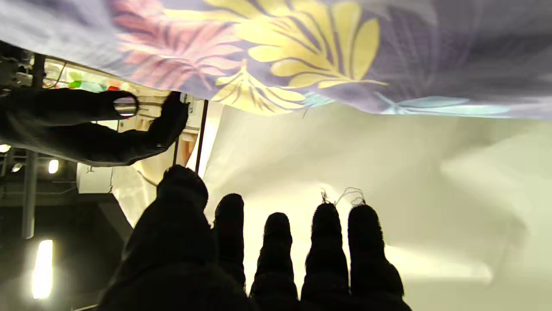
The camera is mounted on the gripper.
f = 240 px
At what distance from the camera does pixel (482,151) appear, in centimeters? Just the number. 51.1
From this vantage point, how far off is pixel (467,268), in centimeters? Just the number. 51.3
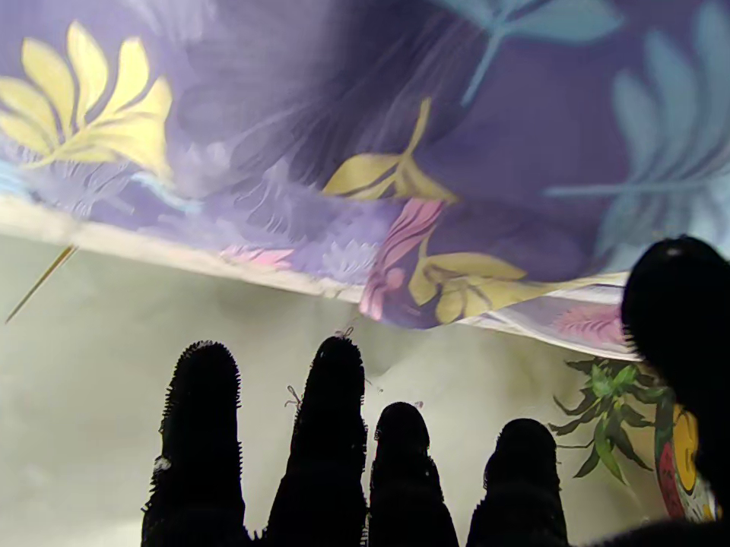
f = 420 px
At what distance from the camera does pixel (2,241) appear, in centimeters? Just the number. 42.3
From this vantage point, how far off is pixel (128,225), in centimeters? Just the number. 25.6
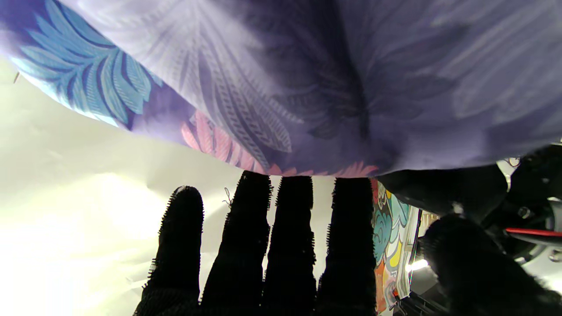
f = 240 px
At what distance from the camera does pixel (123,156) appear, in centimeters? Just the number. 54.2
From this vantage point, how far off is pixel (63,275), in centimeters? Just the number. 51.6
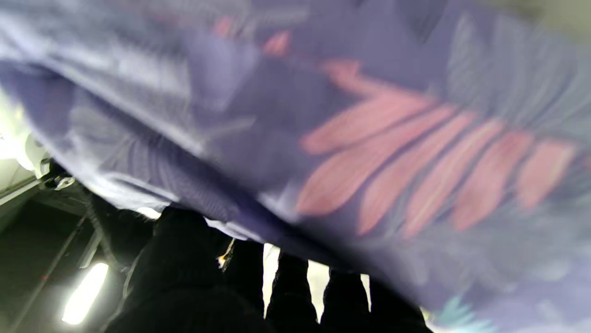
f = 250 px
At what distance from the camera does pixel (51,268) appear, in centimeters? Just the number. 301.2
